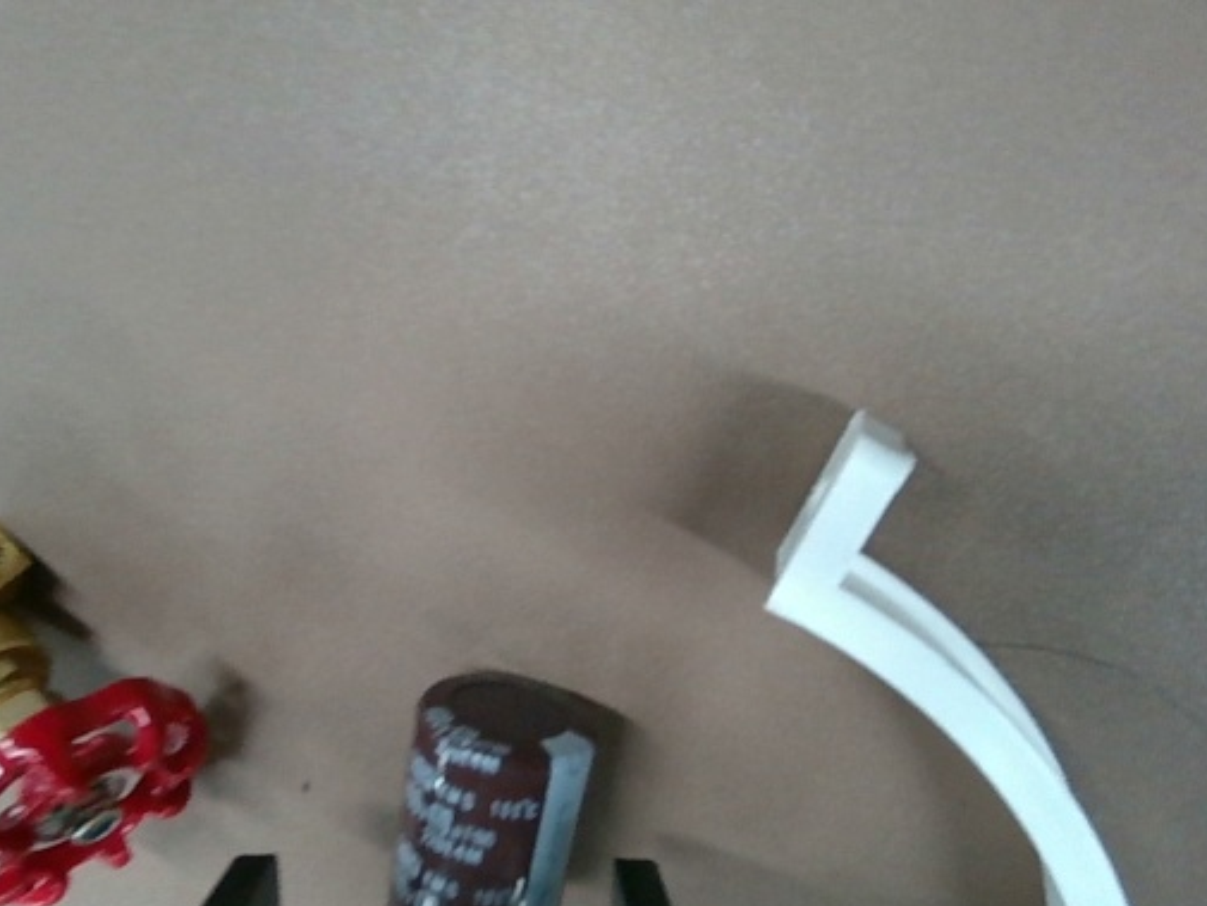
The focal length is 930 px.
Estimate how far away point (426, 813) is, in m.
0.142
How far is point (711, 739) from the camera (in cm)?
15.4
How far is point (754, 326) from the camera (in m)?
0.135
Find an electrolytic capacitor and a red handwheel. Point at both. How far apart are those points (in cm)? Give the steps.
Electrolytic capacitor: at (491, 830), depth ≈ 13.8 cm
Red handwheel: at (13, 737), depth ≈ 14.7 cm
Gap across the image ≈ 7.7 cm
Depth gap = 14.7 - 13.8 = 0.9 cm
Straight-line distance = √(gap across the image² + depth gap²) = √(7.7² + 0.9²) = 7.8 cm
